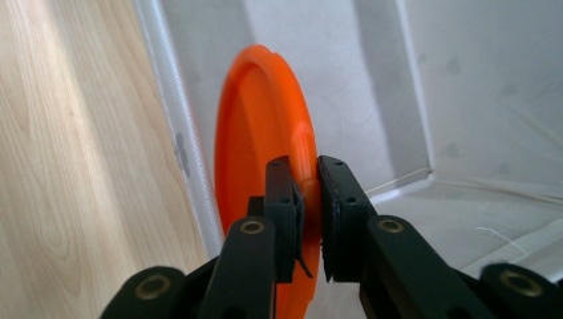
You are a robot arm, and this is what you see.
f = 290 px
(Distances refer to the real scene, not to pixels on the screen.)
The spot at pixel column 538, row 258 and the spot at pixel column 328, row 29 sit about 10.7 in from each other.
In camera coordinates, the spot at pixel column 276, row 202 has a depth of 3.1 in.
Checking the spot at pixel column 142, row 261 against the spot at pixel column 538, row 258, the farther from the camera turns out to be the spot at pixel column 142, row 261.
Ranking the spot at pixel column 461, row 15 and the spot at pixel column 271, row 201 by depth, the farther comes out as the spot at pixel column 461, row 15.
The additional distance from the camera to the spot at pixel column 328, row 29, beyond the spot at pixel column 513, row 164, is 2.2 in.
